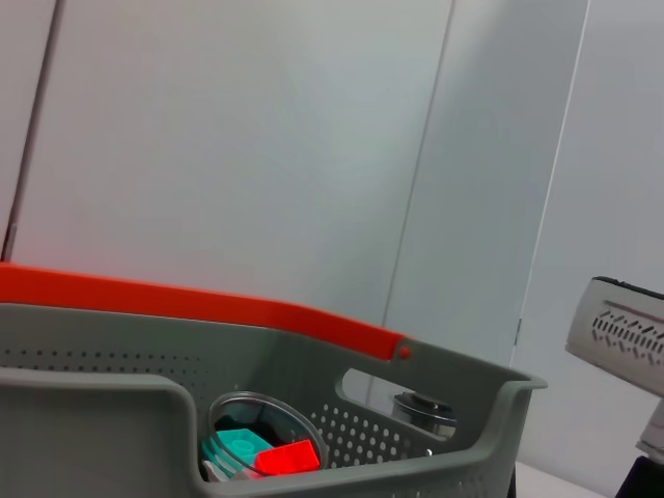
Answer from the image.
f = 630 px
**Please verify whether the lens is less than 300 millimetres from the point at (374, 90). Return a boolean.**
false

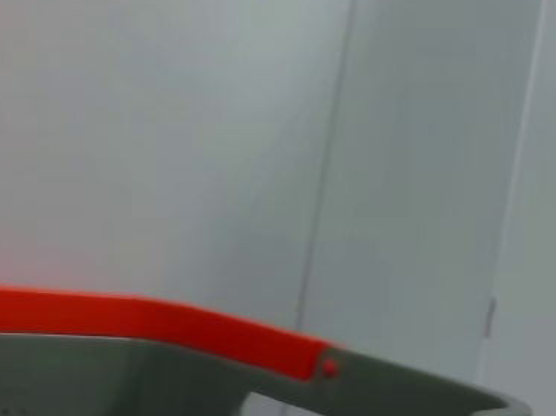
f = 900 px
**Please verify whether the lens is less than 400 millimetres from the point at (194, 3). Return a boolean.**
false

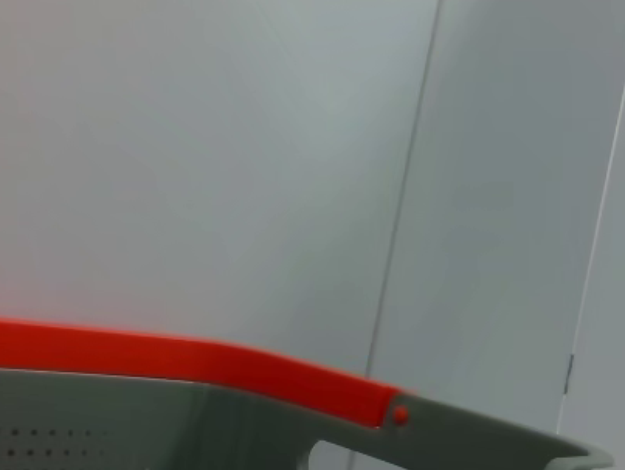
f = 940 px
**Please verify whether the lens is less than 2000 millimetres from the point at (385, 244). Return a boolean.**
true

